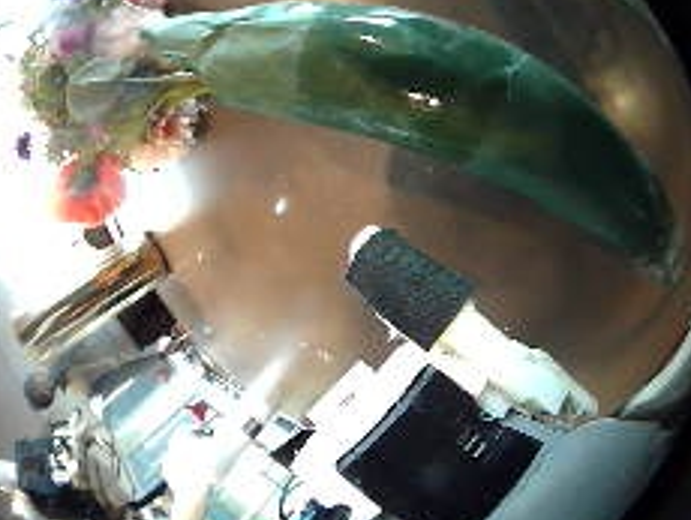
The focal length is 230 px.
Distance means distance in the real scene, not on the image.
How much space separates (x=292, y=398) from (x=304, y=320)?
0.746 ft

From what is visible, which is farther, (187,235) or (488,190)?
(187,235)

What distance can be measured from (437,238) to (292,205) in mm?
85

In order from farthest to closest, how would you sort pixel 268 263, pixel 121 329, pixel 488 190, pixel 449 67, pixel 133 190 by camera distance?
pixel 121 329
pixel 133 190
pixel 268 263
pixel 488 190
pixel 449 67

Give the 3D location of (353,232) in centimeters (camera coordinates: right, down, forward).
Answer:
(0.4, -1.5, 12.8)

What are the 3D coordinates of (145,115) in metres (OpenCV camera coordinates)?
(-0.105, -0.078, 0.077)

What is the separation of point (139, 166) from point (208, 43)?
13.0cm

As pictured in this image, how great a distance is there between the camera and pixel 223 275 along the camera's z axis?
22.2 cm

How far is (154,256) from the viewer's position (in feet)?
0.915

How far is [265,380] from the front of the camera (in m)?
0.348

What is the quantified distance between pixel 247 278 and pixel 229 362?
1.038 feet

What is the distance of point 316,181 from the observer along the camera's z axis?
120mm

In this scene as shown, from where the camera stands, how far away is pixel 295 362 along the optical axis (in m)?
0.249

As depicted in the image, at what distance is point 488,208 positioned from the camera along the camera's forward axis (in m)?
0.092

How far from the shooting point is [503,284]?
0.347 feet

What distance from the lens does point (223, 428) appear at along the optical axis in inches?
15.96

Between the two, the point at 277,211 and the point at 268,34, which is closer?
the point at 268,34

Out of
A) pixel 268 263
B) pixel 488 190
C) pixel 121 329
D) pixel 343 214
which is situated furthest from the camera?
pixel 121 329

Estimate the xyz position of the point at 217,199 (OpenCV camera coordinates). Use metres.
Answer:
(-0.104, -0.049, 0.163)

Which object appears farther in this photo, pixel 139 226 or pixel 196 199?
pixel 139 226

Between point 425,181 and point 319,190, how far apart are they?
2.21 inches

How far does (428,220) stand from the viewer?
0.350 feet

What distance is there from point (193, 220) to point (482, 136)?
24.3 cm
